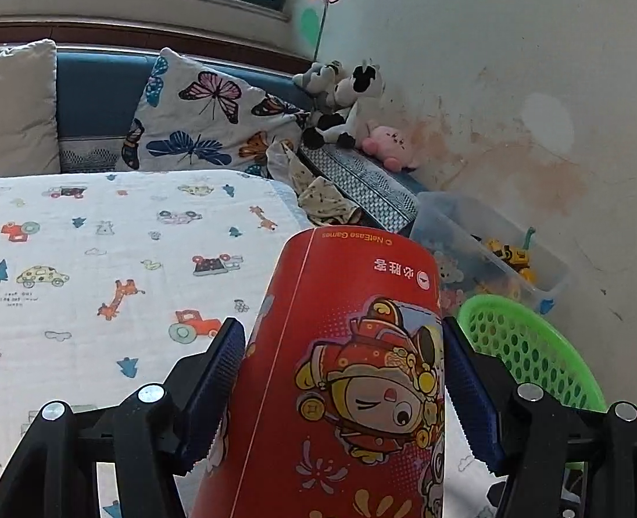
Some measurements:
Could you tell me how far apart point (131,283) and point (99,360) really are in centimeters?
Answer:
8.6 cm
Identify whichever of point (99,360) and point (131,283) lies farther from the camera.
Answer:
point (131,283)
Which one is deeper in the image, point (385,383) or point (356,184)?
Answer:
point (356,184)
